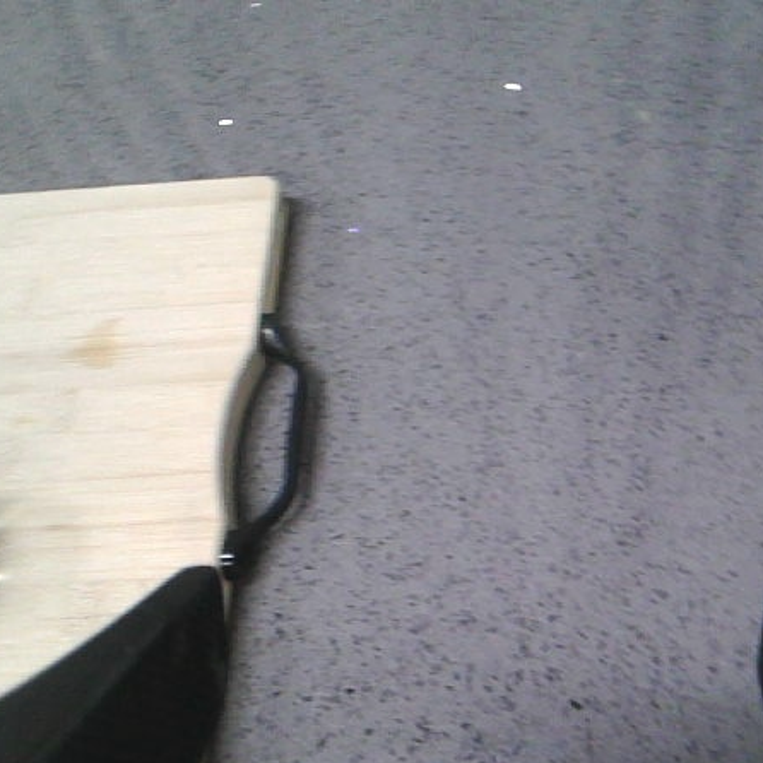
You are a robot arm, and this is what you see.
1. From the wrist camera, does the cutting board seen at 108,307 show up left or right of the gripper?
left
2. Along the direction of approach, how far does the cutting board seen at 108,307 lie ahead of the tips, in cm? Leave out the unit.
24.6
